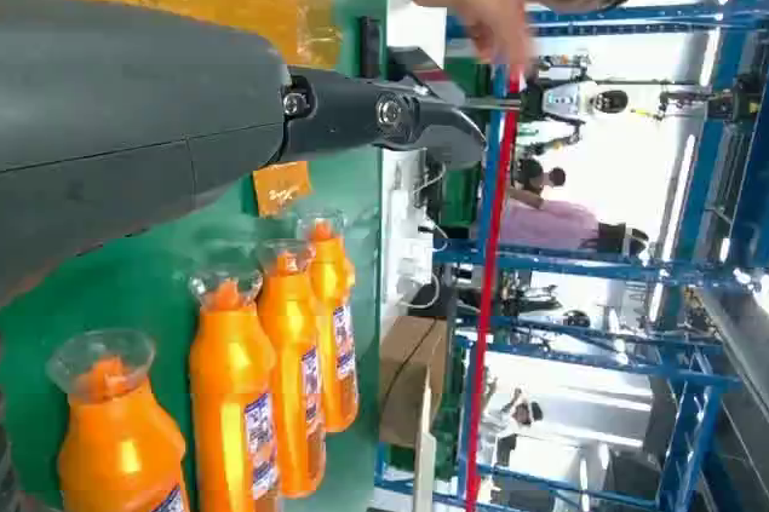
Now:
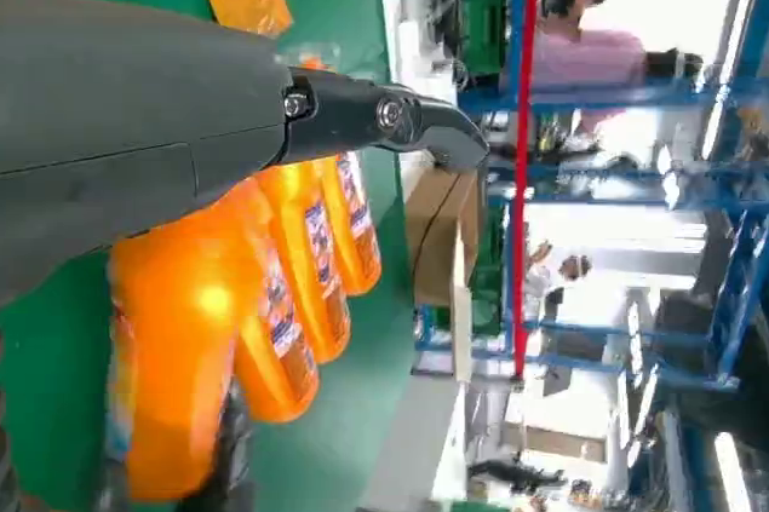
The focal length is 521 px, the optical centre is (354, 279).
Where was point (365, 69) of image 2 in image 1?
[360, 227]
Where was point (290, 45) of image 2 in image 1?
[306, 209]
